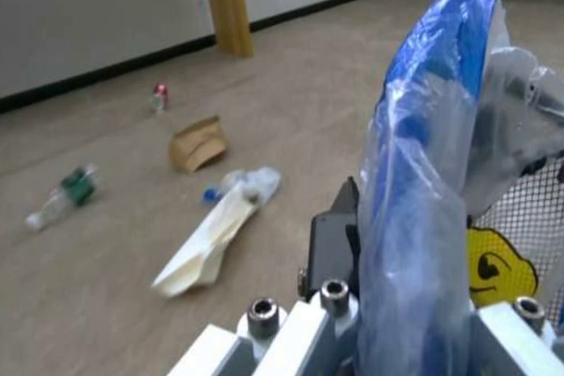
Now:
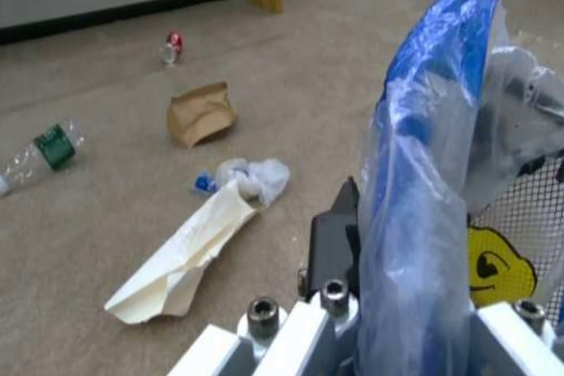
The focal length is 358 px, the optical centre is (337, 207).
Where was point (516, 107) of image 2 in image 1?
moved
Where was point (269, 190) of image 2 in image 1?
[265, 191]
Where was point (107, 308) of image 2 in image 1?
[154, 285]
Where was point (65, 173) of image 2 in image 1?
[88, 207]
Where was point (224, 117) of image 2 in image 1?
[218, 144]
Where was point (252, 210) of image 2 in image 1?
[254, 207]
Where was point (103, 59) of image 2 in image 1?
[95, 115]
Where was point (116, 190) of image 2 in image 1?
[136, 212]
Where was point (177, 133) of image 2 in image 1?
[180, 162]
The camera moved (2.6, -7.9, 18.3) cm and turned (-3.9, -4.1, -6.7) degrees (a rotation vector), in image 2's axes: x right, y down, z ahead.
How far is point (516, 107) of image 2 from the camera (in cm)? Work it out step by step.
In image 1: it moved, so can't triangulate
Depth ≈ 16.3 cm
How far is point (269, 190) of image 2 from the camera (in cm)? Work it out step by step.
In image 1: (265, 191)
Lens distortion: small
Without the rotation = (265, 191) rotated by (3.9, 4.1, 6.7) degrees = (295, 160)
Shift in y = 160 - 190 = -30 px
Pixels from centre = 160 - 207 = -47 px
Depth = (focal length * move down - pixels from centre * move ahead) / shift = (358 * (-7.9) - (-47) * 18.3) / (-30) = (-2828.2 - (-860.1)) / (-30) = -1968.1 / (-30) = 65.6 cm
